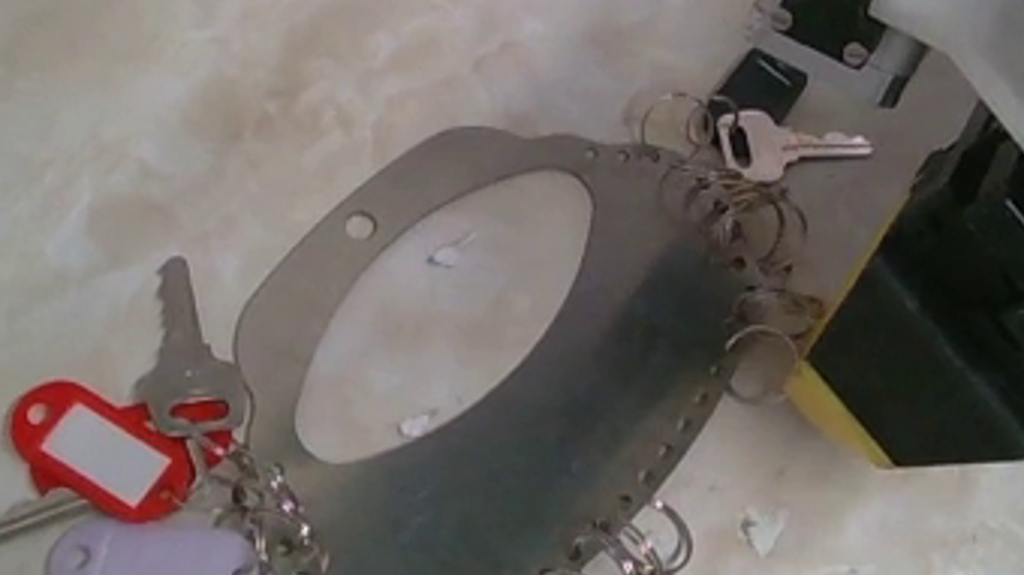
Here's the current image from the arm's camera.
**Question:** To move the red-tagged key at [88, 447] away from the middle of the image, do I slide it left or right?
**Answer:** Left

**Question:** Swinging the camera right or left: which one points it more away from the red-tagged key at [88, 447]?
**Answer:** Right

